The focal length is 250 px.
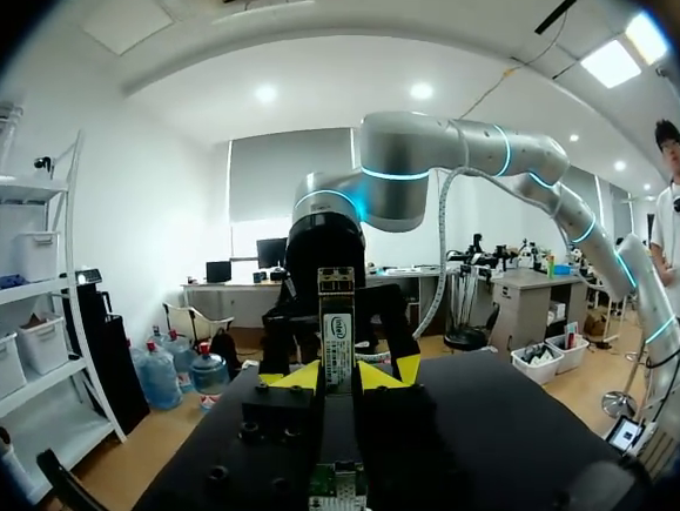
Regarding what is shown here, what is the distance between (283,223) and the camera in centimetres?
295.7

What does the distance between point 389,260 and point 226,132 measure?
2.637 metres

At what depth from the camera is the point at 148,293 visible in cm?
177.5

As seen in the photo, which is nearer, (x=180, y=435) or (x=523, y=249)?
(x=180, y=435)

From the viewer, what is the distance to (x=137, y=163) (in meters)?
1.609

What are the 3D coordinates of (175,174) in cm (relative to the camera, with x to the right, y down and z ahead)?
(-184.1, -94.3, 223.2)

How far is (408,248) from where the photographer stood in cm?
290.7

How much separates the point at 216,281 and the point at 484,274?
269.0cm

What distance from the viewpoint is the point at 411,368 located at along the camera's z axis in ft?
0.540

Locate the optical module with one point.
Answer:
[337, 336]

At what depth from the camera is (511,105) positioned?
1844 mm

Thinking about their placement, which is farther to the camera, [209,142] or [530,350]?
[209,142]

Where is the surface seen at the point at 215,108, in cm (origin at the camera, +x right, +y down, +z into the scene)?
(-130.3, -157.8, 204.0)

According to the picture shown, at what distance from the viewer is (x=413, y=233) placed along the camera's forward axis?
290.9 centimetres

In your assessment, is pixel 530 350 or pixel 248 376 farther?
pixel 530 350

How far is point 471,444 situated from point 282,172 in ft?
10.269

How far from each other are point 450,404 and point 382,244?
2.596 metres

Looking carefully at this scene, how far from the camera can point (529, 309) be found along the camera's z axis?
4.821 feet
